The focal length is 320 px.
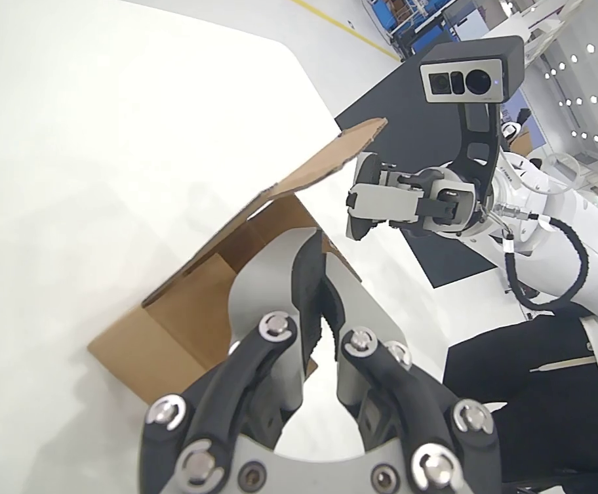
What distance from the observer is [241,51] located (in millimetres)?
434

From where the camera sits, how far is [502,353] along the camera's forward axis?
733 mm

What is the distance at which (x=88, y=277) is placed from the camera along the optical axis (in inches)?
7.55

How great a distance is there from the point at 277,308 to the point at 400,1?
733.7 cm

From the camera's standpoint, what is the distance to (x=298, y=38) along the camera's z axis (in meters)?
2.520

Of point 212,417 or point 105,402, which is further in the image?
point 105,402

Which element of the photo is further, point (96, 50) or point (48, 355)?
point (96, 50)

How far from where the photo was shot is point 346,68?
3.154 metres

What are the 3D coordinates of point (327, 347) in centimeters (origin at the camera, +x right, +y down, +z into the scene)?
(2.9, 10.0, 30.9)

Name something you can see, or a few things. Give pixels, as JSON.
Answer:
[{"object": "carton", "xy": [183, 316]}]

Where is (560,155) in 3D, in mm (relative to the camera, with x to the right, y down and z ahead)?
(4998, -1776, 5591)

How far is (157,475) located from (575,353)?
835 mm

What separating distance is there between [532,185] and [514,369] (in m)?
0.602

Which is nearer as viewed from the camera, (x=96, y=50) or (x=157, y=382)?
(x=157, y=382)

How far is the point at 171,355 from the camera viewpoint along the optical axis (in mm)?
154

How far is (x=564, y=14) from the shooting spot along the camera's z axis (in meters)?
5.082

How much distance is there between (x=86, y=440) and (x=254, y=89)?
1.332 feet

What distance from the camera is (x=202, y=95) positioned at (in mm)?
340
